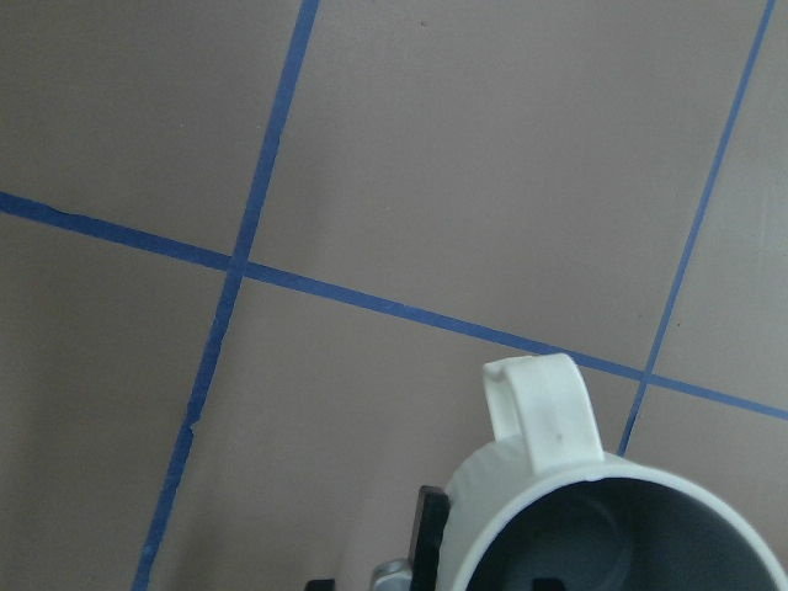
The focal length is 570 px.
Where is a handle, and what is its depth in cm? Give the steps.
Pixel: (537, 394)
Endpoints: (529, 357), (554, 466)
Span in pixels = sqrt((554 - 529)^2 + (466 - 357)^2) = 112 px
Actual span: about 2.9 cm
Distance = focal length * actual span / span in pixels = 570 * 2.9 / 112 = 14.8 cm
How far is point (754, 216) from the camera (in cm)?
56.8
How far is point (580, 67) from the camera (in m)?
0.437
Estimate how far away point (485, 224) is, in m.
0.424
